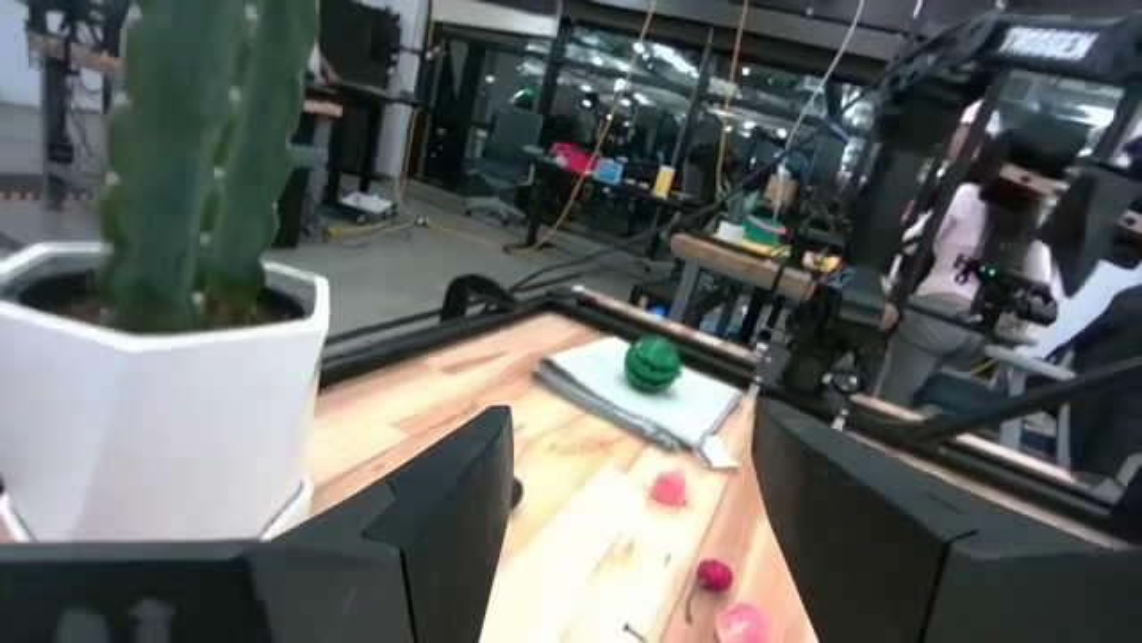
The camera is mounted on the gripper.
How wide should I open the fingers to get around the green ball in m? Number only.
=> 0.060
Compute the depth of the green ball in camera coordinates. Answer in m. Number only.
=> 0.620
